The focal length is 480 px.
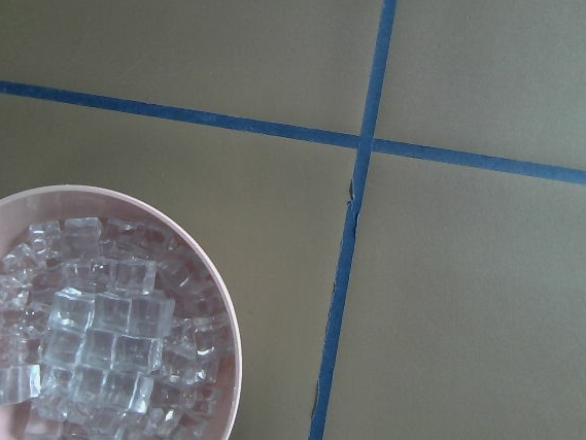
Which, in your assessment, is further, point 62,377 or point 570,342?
point 570,342

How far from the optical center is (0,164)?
379 millimetres

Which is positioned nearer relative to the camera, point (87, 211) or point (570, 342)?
point (87, 211)

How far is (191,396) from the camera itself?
1.014 ft

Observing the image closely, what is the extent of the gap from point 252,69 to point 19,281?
0.226 m

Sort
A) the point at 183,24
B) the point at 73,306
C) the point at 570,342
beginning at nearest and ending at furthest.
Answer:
1. the point at 73,306
2. the point at 570,342
3. the point at 183,24

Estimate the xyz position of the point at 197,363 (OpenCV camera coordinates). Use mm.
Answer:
(-61, 92, 307)

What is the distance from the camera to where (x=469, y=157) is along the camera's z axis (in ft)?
1.164

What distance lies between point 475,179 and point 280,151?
147 millimetres

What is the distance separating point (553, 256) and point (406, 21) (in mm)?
207

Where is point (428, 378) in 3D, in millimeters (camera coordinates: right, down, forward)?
(100, 116, 351)

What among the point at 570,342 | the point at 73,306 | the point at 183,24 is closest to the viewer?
the point at 73,306

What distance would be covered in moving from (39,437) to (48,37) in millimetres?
300

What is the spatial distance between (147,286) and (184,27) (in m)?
0.205

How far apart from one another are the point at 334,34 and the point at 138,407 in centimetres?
29.9

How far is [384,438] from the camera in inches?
13.83

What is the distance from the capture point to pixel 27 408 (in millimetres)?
324

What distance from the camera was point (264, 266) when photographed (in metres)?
0.361

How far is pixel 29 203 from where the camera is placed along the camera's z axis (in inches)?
11.21

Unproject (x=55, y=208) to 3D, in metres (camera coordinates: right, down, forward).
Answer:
(-0.151, -0.007, 0.303)

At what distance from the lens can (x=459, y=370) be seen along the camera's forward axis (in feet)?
1.147

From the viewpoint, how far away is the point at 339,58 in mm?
364

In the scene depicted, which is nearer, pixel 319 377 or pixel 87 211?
pixel 87 211
